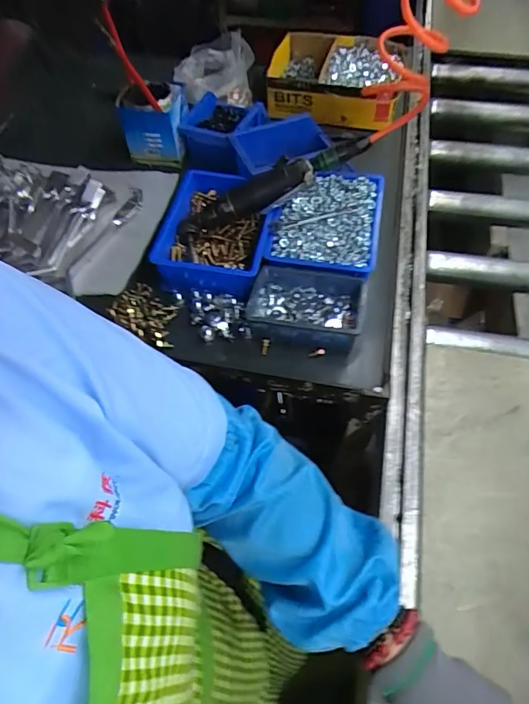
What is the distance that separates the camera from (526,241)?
1037 mm

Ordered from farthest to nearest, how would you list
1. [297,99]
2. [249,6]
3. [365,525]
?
[249,6] → [297,99] → [365,525]

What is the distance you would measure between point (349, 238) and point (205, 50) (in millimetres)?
617

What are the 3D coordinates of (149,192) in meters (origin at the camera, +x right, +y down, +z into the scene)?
(-0.190, -0.265, 0.761)

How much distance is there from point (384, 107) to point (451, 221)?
0.24 metres

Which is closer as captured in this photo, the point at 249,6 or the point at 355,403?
the point at 355,403

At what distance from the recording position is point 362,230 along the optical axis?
2.095ft

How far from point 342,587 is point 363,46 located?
96.9 centimetres

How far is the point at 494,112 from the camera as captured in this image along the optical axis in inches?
37.28

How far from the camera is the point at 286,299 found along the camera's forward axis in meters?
0.63

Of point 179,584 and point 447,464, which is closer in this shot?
point 179,584

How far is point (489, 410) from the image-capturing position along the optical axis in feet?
1.86

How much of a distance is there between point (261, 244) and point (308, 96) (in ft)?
1.33

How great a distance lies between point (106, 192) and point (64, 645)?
2.262 feet

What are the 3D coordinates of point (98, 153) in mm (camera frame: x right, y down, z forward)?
(-409, -490, 1129)

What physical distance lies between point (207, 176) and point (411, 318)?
0.38m

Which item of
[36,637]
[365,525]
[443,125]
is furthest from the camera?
[443,125]

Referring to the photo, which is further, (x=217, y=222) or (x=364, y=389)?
(x=217, y=222)

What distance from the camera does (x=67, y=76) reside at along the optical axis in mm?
1093

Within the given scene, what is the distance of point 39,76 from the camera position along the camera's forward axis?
1.18 metres

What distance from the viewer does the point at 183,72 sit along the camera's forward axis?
0.93 m

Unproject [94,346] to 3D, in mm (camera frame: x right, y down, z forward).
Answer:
(-97, -3, 262)

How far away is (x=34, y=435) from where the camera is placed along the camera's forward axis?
8.27 inches
